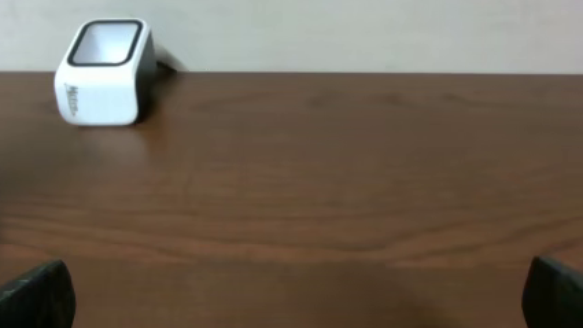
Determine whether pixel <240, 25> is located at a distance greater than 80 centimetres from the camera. No.
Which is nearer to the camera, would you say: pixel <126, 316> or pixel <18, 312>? pixel <18, 312>
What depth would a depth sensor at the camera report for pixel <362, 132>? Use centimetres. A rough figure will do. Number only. 48
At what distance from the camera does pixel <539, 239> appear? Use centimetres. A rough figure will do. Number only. 34
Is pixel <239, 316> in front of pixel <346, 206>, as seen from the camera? Yes.
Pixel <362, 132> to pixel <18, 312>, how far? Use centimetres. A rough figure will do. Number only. 42
